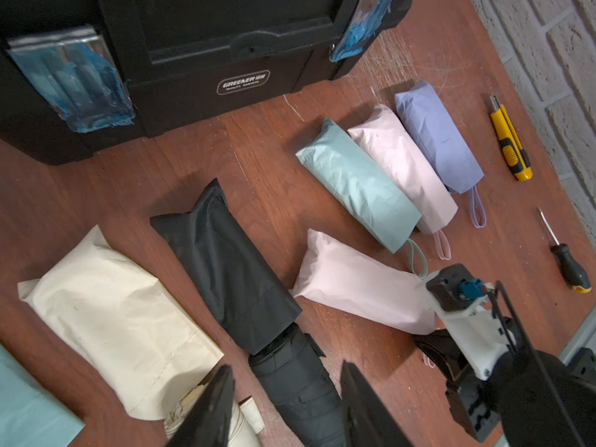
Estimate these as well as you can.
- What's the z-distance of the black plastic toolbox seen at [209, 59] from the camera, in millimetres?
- 202 millimetres.
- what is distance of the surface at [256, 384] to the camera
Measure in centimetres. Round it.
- 26 centimetres.
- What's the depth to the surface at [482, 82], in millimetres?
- 508 millimetres.
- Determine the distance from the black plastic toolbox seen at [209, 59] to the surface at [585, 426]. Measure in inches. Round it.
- 13 inches.
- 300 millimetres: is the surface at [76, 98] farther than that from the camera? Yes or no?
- No.
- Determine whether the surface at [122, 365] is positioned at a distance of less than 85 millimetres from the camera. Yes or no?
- No.
